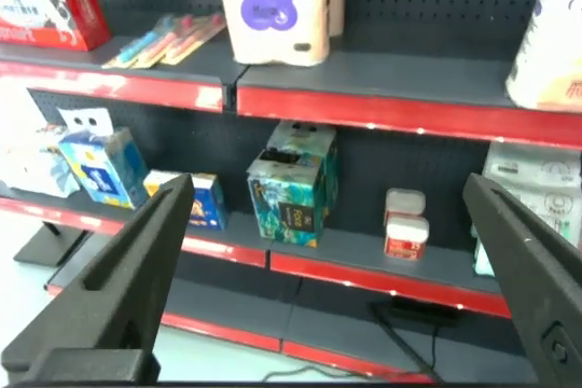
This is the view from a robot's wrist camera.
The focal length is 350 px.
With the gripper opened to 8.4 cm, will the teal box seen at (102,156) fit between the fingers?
no
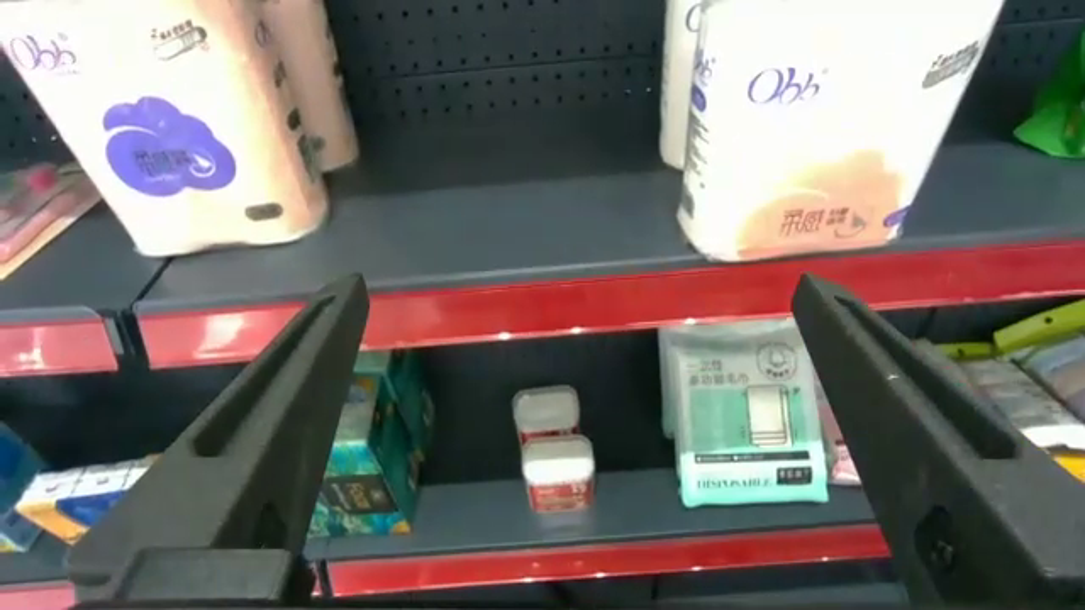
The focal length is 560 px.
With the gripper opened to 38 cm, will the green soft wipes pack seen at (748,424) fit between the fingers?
yes
